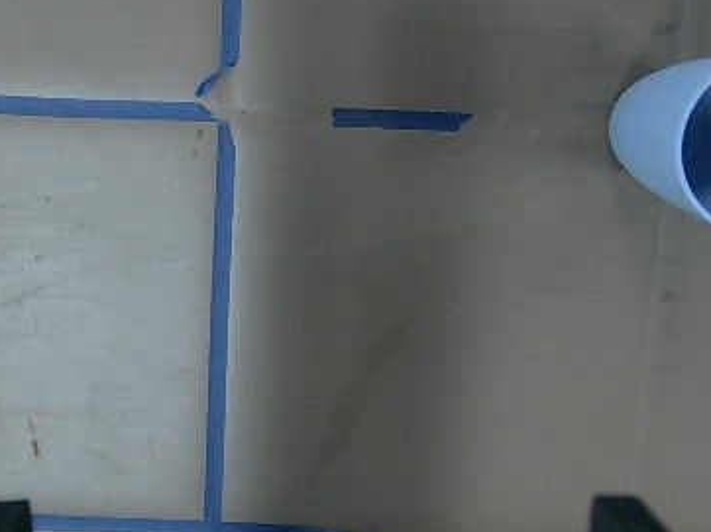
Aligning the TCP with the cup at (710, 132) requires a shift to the right.
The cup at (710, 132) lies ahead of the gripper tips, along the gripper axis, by 324 mm.
